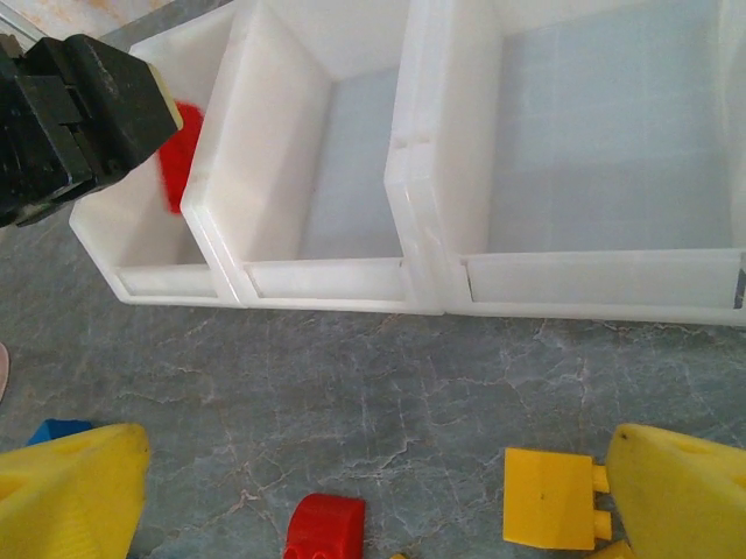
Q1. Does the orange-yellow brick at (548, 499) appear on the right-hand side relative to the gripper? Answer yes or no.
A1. Yes

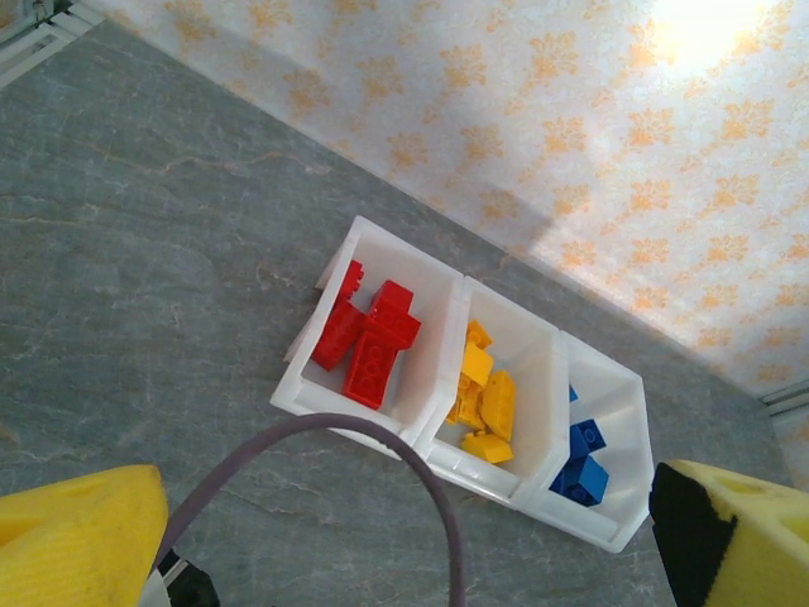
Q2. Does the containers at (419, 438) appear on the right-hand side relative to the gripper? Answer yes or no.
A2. Yes

